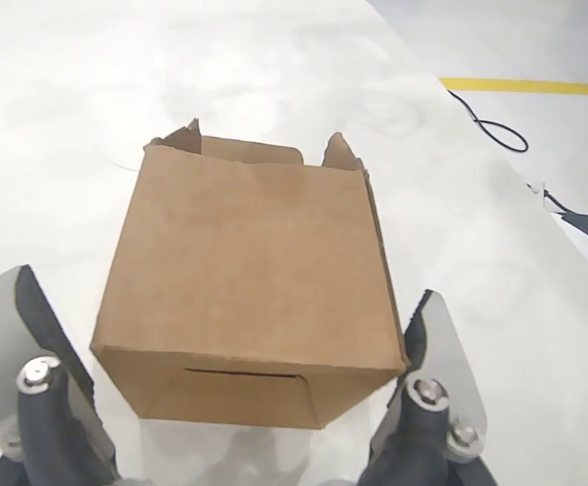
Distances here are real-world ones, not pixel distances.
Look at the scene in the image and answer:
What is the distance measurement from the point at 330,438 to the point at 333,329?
8.7 centimetres

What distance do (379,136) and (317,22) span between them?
20.8 centimetres

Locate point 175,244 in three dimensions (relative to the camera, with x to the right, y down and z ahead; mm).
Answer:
(-34, 0, 100)

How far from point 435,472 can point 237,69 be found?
343 millimetres

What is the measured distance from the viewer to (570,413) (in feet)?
0.608

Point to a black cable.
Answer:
[491,127]

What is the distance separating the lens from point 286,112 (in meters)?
0.304

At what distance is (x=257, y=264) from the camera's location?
3.94 inches

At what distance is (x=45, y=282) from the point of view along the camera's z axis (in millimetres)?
167

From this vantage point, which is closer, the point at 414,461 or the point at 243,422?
the point at 414,461

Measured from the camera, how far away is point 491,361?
195 mm

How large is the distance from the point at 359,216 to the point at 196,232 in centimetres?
5.2

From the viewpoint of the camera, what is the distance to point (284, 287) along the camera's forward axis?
9.6 centimetres

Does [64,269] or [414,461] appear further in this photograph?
[64,269]

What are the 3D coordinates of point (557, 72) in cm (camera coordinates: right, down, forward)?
(131.0, -84.7, 196.5)

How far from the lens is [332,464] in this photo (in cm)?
14.4

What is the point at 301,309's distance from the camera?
0.093 meters

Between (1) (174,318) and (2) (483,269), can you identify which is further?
(2) (483,269)
